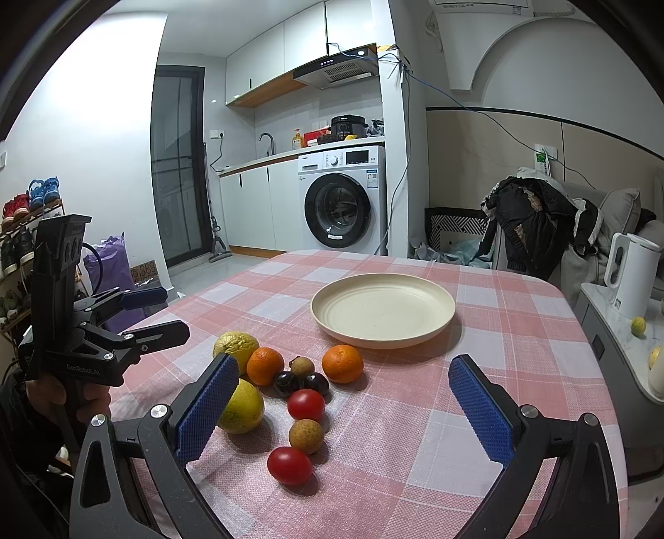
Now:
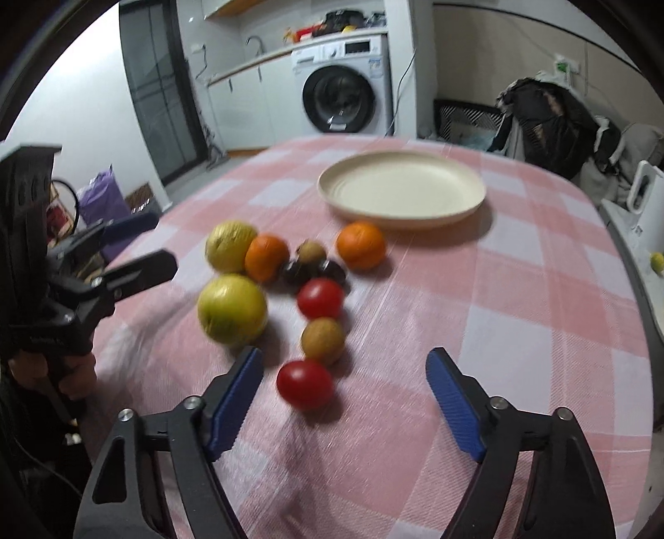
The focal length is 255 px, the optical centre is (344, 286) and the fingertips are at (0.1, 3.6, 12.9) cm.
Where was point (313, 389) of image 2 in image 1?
[295, 469]
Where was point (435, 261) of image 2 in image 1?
[404, 375]
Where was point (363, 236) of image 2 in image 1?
[344, 357]
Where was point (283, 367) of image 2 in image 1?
[273, 452]
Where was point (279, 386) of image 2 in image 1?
[268, 465]
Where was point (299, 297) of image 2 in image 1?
[289, 402]
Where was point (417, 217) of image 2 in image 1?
[392, 339]
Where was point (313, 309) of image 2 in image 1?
[299, 412]
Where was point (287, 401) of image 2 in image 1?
[274, 477]
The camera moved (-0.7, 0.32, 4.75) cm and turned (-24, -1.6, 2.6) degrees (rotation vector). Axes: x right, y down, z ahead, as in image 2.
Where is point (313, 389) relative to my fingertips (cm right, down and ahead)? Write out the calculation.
In image 1: (295, 469)
Lens distortion: too large to triangulate
Depth by eye ≈ 11.4 cm
Right of the camera ≈ -1.5 cm
Down from the camera ≈ 4.9 cm
Offset = (right, down, depth) - fingertips = (-1.5, 4.9, 11.4) - (0.1, 3.6, 12.9) = (-1.6, 1.3, -1.5) cm
Would closing now pinch that exact spot? yes
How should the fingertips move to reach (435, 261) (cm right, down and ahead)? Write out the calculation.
In image 1: (404, 375)
Lens distortion: small
With the camera's turn undone = (404, 375) rotated by (24, 1.6, -2.6) degrees = (410, 262)
Parallax in x = 410 - 435 = -25 px
Pixels from centre = 410 - 344 = 66 px
Depth = (focal length · move right - pixels from centre · move ahead) / parallax = (255 · (-0.7) - 66 · 4.75) / (-25) = (-178.5 - 313.5) / (-25) = -492 / (-25) = 19.7 cm
Right of the camera ≈ 7.4 cm
Down from the camera ≈ -2.0 cm
Offset = (right, down, depth) - fingertips = (7.4, -2.0, 19.7) - (0.1, 3.6, 12.9) = (7.3, -5.6, 6.8) cm
Would closing now pinch that exact spot? no
